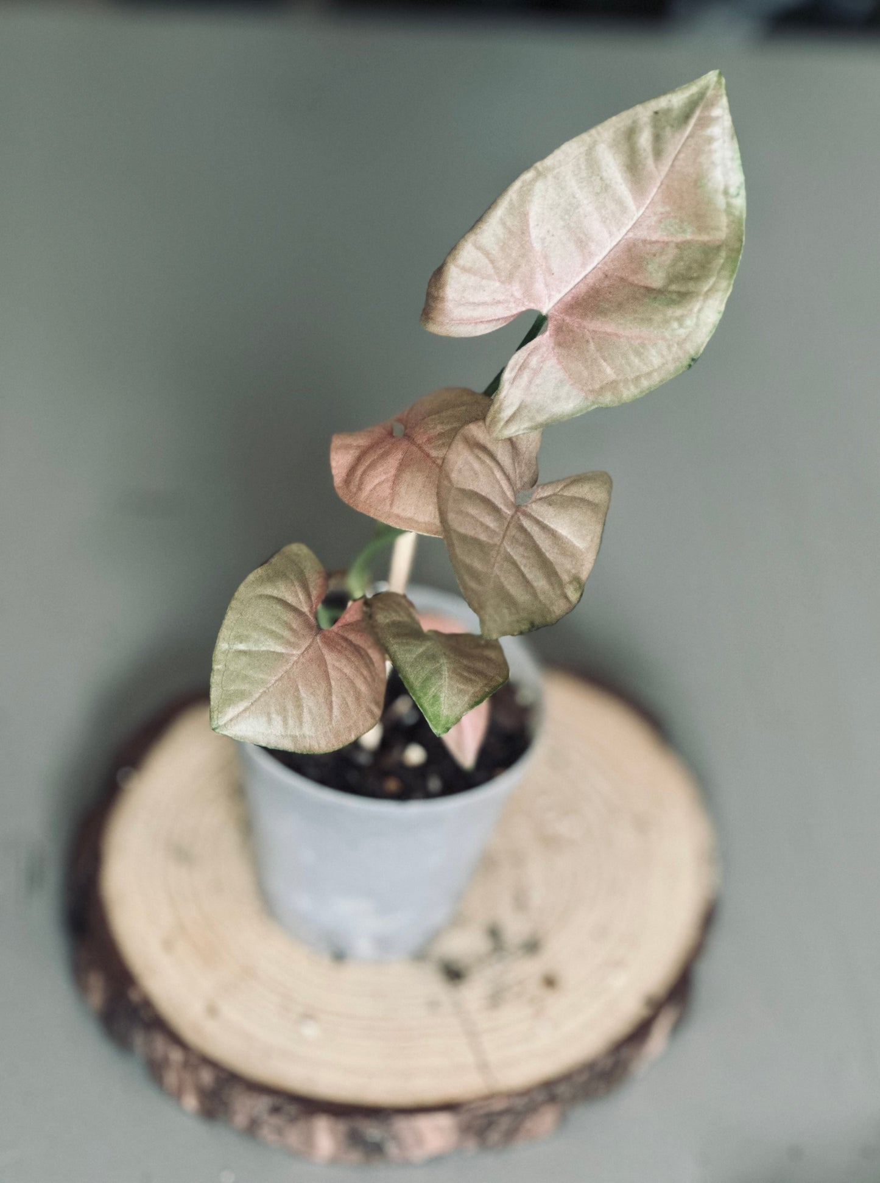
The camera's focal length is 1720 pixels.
is the potted plant at pixel column 523, row 555 nearer to camera compared to the pot rim at pixel column 421, row 802
(Y/N) Answer: Y.
is the heart-shaped leaf at pixel column 603, row 259 nearer to camera compared to the wood slice at pixel column 435, row 1014
(Y/N) Answer: Y.
is the nursery pot at pixel column 374, row 839 nearer to camera compared to the point at column 24, row 751
(Y/N) Answer: Y.
is the point at column 611, row 733 nearer to camera compared to the point at column 682, row 145
(Y/N) Answer: N.
